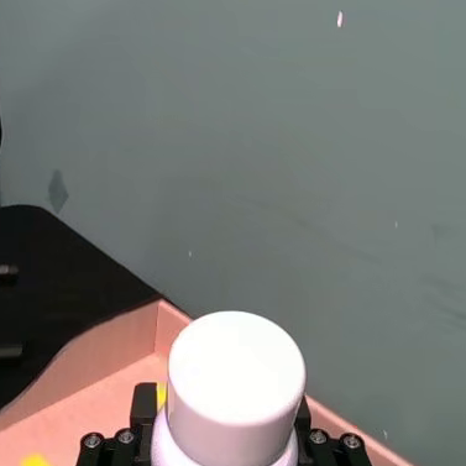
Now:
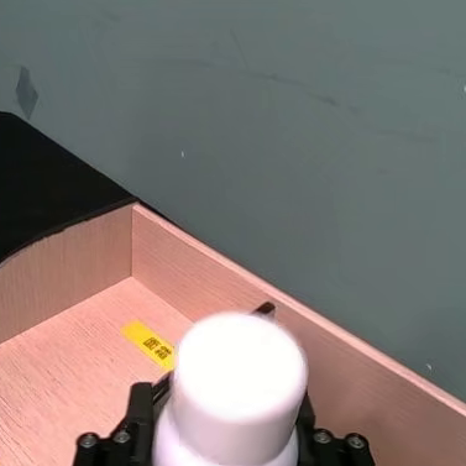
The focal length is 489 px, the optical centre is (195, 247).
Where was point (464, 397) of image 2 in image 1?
[411, 459]
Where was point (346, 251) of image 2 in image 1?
[319, 338]
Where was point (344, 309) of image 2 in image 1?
[318, 385]
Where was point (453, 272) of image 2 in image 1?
[396, 357]
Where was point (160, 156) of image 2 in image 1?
[171, 253]
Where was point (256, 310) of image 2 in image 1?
hidden
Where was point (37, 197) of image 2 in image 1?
[67, 283]
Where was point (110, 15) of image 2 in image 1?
[137, 143]
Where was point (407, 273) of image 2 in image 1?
[364, 357]
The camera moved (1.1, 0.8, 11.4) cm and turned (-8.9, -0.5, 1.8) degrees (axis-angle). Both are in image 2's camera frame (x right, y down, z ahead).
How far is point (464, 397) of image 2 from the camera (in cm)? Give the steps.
In image 1: (411, 459)
Lens distortion: small
Without the rotation = (411, 459) rotated by (8.9, 0.5, -1.8) degrees = (410, 368)
Parallax in x = 410 - 464 = -54 px
Pixels from centre = 410 - 195 = 215 px
Depth = (focal length * move right - pixels from centre * move ahead) / parallax = (489 * 1.1 - 215 * 11.4) / (-54) = (537.9 - 2451) / (-54) = -1913.1 / (-54) = 35.4 cm
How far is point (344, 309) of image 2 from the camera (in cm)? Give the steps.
In image 1: (318, 385)
Lens distortion: small
Without the rotation = (318, 385) rotated by (8.9, 0.5, -1.8) degrees = (322, 302)
Parallax in x = 322 - 344 = -22 px
Pixels from centre = 322 - 195 = 127 px
Depth = (focal length * move right - pixels from centre * move ahead) / parallax = (489 * 1.1 - 127 * 11.4) / (-22) = (537.9 - 1447.8) / (-22) = -909.9 / (-22) = 41.4 cm
